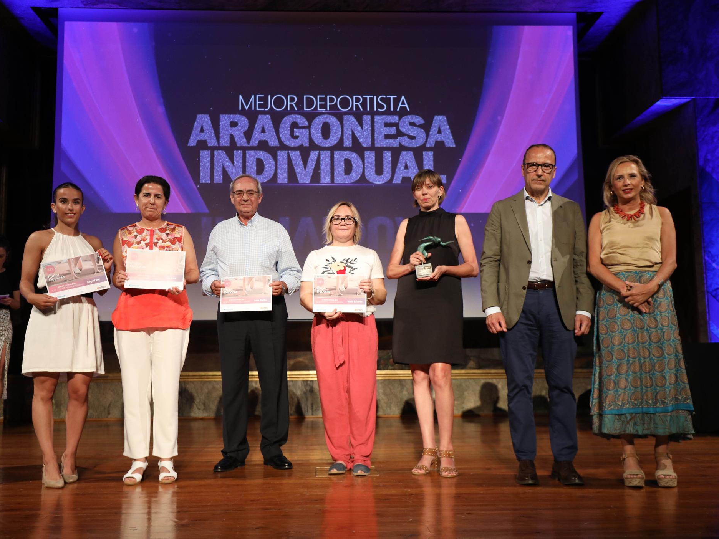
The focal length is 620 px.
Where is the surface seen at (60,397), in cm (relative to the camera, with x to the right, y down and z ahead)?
(-290, 124, 600)

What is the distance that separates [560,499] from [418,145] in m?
4.19

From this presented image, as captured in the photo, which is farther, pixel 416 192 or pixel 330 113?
pixel 330 113

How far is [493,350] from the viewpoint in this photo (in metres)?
6.30

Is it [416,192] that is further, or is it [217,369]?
[217,369]

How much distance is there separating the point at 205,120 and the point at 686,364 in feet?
16.0

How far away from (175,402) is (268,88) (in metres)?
3.92

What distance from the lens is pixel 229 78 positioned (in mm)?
6241

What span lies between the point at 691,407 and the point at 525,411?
75 cm

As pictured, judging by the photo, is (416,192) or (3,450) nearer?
(416,192)

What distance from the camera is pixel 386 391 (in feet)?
20.4

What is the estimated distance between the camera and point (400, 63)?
6.36 metres

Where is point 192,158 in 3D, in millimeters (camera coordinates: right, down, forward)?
(-1651, -1097, 6120)

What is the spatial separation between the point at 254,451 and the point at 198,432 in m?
1.12

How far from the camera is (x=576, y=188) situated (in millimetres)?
6208

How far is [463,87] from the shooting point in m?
6.36

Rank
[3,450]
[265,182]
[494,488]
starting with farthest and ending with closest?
1. [265,182]
2. [3,450]
3. [494,488]

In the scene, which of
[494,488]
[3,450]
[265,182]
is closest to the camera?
[494,488]

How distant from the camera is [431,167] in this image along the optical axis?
248 inches

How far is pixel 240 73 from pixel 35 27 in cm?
228

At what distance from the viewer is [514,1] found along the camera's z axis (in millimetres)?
6302

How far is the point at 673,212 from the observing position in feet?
21.4

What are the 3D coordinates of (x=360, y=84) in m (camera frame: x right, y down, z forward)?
(0.01, -1.88, 6.32)
